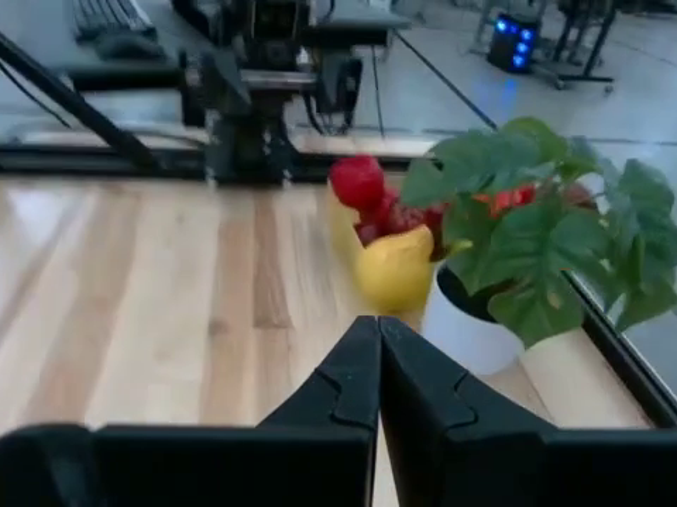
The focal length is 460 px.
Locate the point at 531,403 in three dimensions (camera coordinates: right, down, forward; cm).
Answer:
(17.6, 13.8, 42.1)

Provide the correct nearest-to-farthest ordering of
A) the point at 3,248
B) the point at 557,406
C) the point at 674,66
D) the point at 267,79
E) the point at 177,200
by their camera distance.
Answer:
the point at 557,406 < the point at 267,79 < the point at 3,248 < the point at 177,200 < the point at 674,66

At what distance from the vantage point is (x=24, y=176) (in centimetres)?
62.1

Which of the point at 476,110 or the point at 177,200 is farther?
the point at 476,110

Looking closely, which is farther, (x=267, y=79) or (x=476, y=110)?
(x=476, y=110)

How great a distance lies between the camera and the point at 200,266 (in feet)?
1.692

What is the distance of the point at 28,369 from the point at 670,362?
199.8cm

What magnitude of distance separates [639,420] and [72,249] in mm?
606

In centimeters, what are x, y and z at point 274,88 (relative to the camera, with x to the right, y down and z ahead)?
(-6.6, -16.9, 46.8)

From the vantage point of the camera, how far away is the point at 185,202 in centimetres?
61.7

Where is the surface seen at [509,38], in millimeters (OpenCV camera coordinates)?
(1657, -2083, 4445)

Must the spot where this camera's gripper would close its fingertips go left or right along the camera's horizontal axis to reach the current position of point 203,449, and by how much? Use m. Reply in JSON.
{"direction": "left", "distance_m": 0.019}

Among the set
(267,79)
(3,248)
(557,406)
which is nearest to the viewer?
(557,406)

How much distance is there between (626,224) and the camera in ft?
0.957

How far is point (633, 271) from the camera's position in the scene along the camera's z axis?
0.295m

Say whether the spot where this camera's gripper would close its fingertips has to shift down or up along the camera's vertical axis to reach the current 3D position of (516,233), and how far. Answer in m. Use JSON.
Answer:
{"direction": "up", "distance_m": 0.032}

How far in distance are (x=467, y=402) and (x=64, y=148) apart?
29.38 inches

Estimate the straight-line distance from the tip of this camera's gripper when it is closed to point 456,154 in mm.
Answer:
268

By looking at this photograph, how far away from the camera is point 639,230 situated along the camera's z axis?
0.295 metres

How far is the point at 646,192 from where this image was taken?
1.008ft

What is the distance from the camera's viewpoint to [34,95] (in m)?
0.695

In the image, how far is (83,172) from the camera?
632 millimetres

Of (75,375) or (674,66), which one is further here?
(674,66)

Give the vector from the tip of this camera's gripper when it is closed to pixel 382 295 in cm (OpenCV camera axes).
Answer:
(3.7, 2.5, 37.2)

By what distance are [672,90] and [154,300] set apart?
5734mm

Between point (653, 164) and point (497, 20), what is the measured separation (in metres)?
2.227

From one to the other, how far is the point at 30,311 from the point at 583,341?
563 mm
